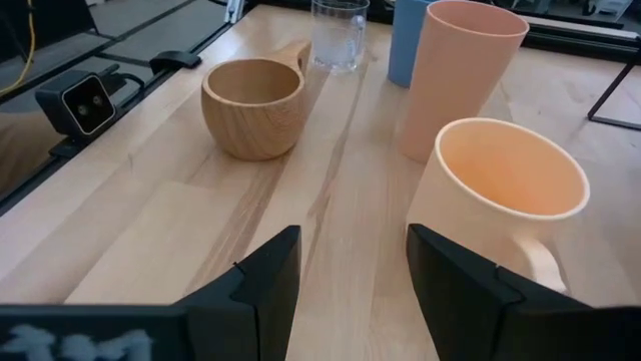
> Taking the mug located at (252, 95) as zero, is the gripper's sideways error toward the camera's left or right?
a) left
b) right
b) right
> In top-left-origin pixel coordinates, is the y of the mug minus the y of the blue cup positive or negative?
a) negative
b) positive
b) positive
> If the mug and the blue cup were swept rightward together in the camera's view, which of the blue cup or the mug would be at the back, liable to be bumped from behind?
a) the blue cup
b) the mug
b) the mug
> If you pan a magnifier downward starting at the photo's top edge, which of the blue cup or the mug does it pass over first?
a) the blue cup
b) the mug
a) the blue cup
